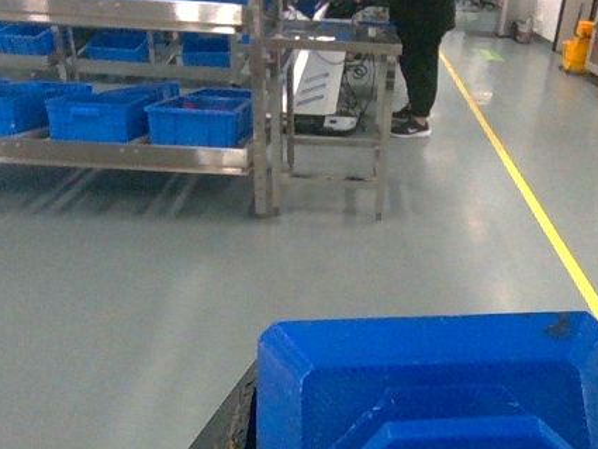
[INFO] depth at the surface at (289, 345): 0.070 m
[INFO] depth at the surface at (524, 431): 0.060 m
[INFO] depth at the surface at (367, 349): 0.068 m
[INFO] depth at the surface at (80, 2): 2.082 m
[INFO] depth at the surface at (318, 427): 0.063 m
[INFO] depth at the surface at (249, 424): 0.076 m
